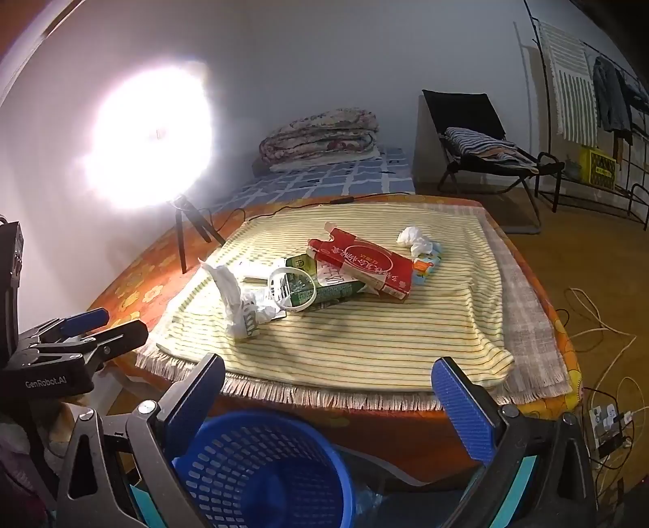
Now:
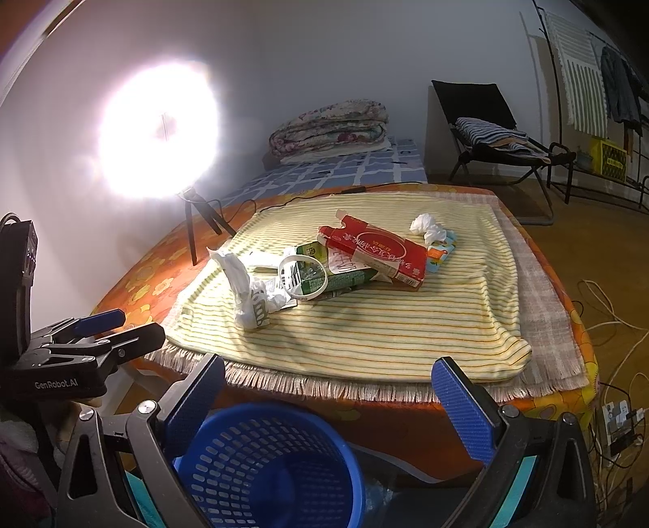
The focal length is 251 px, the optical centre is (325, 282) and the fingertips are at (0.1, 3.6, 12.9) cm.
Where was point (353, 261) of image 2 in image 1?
[340, 274]
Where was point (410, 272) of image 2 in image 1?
[396, 284]
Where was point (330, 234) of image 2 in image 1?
[319, 247]
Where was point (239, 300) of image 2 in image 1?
[230, 311]
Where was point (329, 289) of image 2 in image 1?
[318, 301]
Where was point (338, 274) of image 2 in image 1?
[326, 286]
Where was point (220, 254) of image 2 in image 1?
[211, 266]
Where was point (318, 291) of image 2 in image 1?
[307, 303]
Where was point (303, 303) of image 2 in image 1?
[292, 314]
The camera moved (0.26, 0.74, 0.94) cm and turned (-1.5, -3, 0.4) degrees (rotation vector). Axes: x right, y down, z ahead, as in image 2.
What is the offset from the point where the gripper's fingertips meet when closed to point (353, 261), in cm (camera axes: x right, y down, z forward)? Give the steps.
Match in image 1: (340, 274)
Lens distortion: small
Without the rotation = (340, 274) rotated by (1.5, 3, -0.4) degrees = (353, 267)
Parallax in y = 267 - 261 = 6 px, too small to triangulate
Depth by eye ≈ 34.4 cm
Right of the camera = (x - centre x) × depth / focal length = (353 - 325) × 34.4 / 251 = 3.8 cm
Down from the camera = (y - centre y) × depth / focal length = (261 - 282) × 34.4 / 251 = -2.9 cm
From the fingertips = (right, down, depth) - fingertips = (3.8, -2.9, 34.4) - (0.1, 3.6, 12.9) = (3.7, -6.5, 21.5) cm
If I closed now, would that point be between the fingertips? no
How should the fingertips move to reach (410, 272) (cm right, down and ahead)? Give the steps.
Match in image 1: (396, 284)
Lens distortion: small
Without the rotation = (396, 284) rotated by (1.5, 3, -0.4) degrees = (410, 277)
Parallax in y = 277 - 272 = 5 px, too small to triangulate
Depth by eye ≈ 31.2 cm
Right of the camera ≈ 11.0 cm
Down from the camera ≈ -1.3 cm
From the fingertips = (right, down, depth) - fingertips = (11.0, -1.3, 31.2) - (0.1, 3.6, 12.9) = (10.9, -4.9, 18.3) cm
If I closed now, would that point be between the fingertips? no
